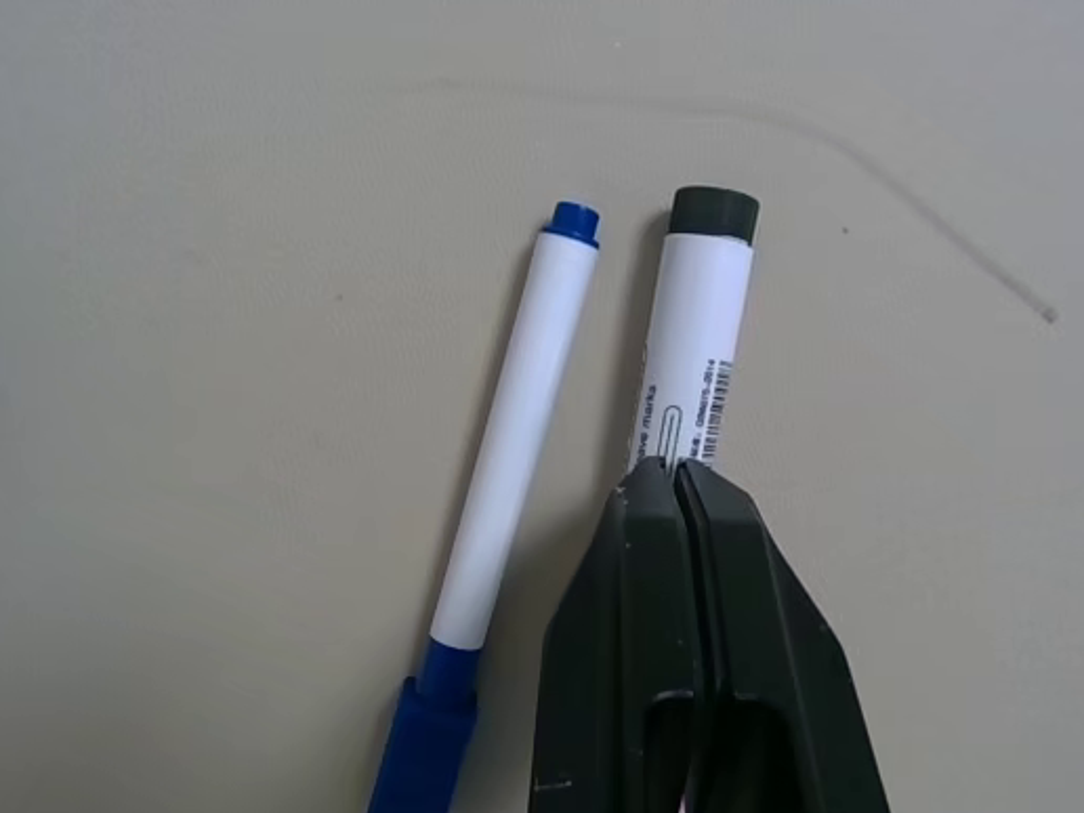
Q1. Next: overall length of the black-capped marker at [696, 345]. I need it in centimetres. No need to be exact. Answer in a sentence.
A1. The longest side of the black-capped marker at [696, 345] is approximately 4 cm.

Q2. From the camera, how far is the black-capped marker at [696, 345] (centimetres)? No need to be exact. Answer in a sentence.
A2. From the viewpoint of this photo, the black-capped marker at [696, 345] is 13 cm away.

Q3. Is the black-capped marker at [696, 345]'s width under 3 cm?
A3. yes

